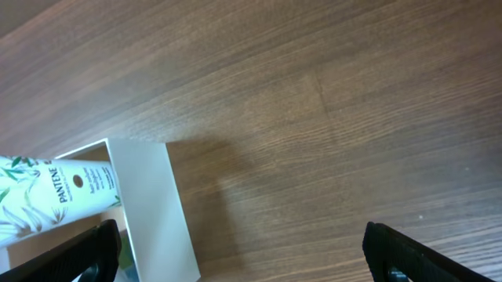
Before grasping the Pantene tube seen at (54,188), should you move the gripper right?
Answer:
No
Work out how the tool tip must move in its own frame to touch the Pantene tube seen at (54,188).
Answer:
15.9 cm to the left, 5.1 cm down, 9.8 cm forward
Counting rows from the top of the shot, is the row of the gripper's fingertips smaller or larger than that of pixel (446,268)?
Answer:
Smaller
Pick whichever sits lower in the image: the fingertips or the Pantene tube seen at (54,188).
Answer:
The fingertips
